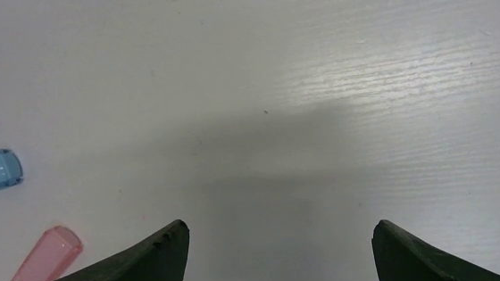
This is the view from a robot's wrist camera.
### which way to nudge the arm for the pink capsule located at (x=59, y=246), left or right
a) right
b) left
b) left

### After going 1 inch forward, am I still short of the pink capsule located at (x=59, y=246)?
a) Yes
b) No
a) Yes

